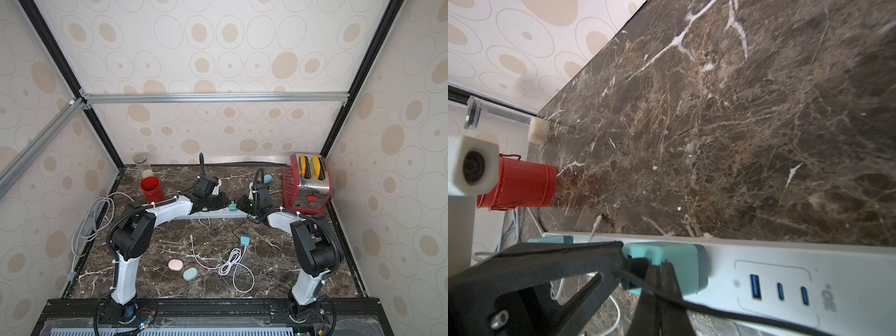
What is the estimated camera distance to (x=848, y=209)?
0.395 feet

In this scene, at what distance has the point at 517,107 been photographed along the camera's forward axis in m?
0.603

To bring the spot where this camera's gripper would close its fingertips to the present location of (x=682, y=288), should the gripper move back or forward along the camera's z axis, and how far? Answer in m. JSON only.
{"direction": "forward", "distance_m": 0.018}

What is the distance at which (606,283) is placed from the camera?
107mm

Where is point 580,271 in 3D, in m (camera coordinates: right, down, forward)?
(-0.051, 0.054, 0.102)

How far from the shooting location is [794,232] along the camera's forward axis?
5.28 inches

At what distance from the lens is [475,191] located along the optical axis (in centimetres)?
10.7

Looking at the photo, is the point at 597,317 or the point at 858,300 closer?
the point at 858,300

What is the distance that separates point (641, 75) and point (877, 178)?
257 millimetres

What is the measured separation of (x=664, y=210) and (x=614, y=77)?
0.764 ft

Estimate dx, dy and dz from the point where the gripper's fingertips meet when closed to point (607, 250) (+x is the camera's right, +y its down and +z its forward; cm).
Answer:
(-3.3, -0.5, 1.4)

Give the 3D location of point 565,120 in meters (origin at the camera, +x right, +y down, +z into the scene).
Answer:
(-0.249, -0.104, 0.422)

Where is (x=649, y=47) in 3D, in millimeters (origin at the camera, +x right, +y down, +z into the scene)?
(-34, -161, 267)

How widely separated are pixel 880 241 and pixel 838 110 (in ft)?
0.247

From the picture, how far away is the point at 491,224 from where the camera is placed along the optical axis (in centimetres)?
54.8

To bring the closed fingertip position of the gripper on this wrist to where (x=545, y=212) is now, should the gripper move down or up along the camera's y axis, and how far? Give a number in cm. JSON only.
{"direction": "down", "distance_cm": 4.4}

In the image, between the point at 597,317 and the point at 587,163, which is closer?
the point at 597,317

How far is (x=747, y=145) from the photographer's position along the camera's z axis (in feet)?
0.534

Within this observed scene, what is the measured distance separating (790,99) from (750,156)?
4.8 centimetres

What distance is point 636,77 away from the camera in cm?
27.6

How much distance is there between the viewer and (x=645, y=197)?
22.7 cm

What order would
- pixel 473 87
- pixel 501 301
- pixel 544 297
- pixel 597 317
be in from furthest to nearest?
pixel 473 87, pixel 597 317, pixel 544 297, pixel 501 301

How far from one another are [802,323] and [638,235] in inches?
5.84

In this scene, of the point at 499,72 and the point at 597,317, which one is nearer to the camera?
the point at 597,317

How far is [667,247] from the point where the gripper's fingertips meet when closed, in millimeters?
20

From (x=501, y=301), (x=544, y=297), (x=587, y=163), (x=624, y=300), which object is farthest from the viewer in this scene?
(x=587, y=163)

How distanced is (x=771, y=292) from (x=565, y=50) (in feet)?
1.770
